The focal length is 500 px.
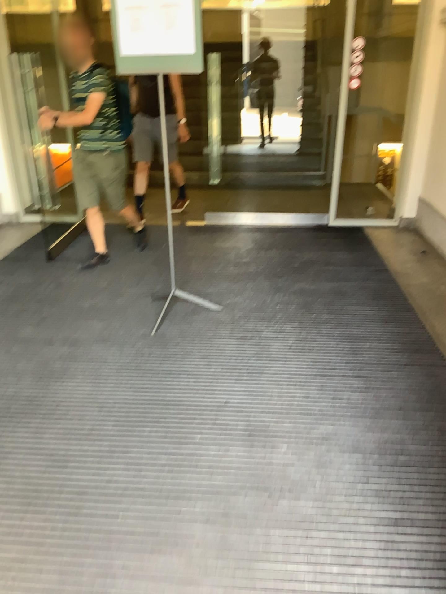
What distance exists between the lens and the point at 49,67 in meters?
3.66

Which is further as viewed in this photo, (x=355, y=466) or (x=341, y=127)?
(x=341, y=127)

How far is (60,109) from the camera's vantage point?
151 inches

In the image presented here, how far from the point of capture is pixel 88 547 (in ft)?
5.33

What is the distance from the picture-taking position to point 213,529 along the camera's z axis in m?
1.69

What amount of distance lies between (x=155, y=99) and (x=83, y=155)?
132 centimetres

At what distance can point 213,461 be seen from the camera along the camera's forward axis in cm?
198

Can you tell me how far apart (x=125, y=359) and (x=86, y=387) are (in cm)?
29

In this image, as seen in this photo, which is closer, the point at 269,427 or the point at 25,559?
the point at 25,559

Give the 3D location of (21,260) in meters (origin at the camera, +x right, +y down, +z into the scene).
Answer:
(-1.66, -0.25, 4.09)

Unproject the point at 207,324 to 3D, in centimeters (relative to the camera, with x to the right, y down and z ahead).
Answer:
(-9, 21, 303)

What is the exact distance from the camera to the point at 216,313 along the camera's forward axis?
3166mm

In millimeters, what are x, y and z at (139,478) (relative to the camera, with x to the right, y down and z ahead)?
(-317, 720, 1903)

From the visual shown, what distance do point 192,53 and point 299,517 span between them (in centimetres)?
218

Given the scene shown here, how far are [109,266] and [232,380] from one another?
5.98ft

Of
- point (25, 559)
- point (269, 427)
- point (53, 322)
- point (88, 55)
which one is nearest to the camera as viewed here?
point (25, 559)

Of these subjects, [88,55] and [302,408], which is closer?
[302,408]

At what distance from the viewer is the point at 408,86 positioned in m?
4.45

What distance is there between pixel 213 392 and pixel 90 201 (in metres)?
2.12

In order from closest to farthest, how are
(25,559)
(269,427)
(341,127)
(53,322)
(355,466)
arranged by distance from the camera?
(25,559), (355,466), (269,427), (53,322), (341,127)

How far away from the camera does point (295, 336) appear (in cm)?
289

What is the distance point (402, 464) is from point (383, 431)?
0.19 meters

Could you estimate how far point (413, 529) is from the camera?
1679 mm
